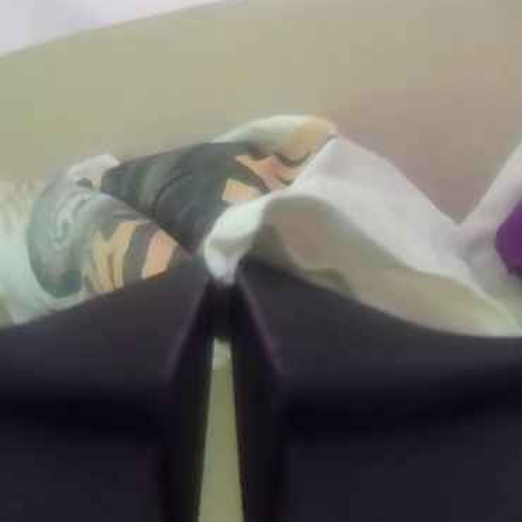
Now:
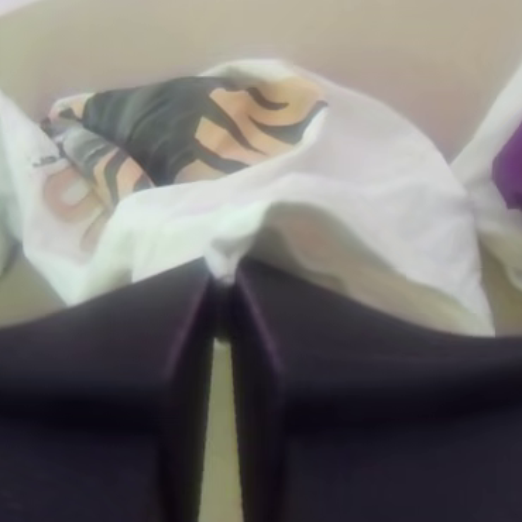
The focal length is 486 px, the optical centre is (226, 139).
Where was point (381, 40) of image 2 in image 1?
[395, 100]
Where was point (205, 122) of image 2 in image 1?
[231, 182]
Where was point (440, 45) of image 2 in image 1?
[452, 108]
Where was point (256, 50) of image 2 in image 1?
[274, 105]
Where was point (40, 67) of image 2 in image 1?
[60, 106]
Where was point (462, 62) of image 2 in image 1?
[472, 125]
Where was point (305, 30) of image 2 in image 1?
[322, 87]
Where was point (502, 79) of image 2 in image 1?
[510, 142]
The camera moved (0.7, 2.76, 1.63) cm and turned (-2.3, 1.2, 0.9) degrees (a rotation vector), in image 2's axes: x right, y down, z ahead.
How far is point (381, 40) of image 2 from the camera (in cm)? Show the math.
Match in image 1: (395, 100)
Lens distortion: too large to triangulate
Estimated depth ≈ 34.4 cm
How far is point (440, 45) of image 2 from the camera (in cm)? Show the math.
Match in image 1: (452, 108)
Lens distortion: too large to triangulate
Estimated depth ≈ 31.9 cm
